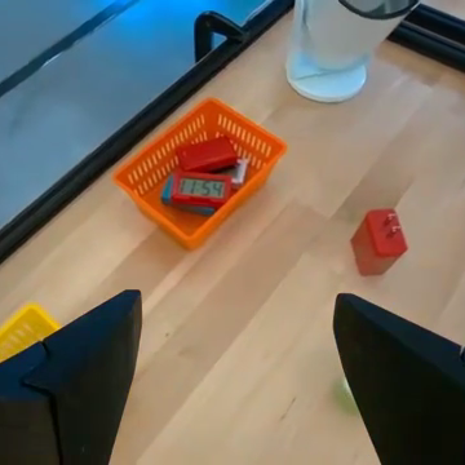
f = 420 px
To decrease the gap between the greenish display and the red block at pixel column 379, row 240 by moving only the greenish display, do I sweep it left or right in the image?
right
On a mirror-reversed display of this view, which side of the greenish display would the red block at pixel column 379, row 240 show up on, right or left?
left
